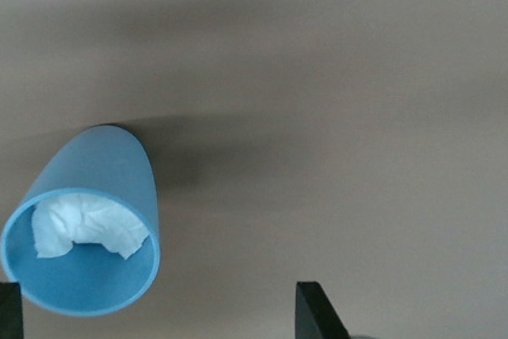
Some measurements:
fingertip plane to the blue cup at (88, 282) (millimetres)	94
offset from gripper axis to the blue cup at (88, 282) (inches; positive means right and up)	[-1.9, -1.6]
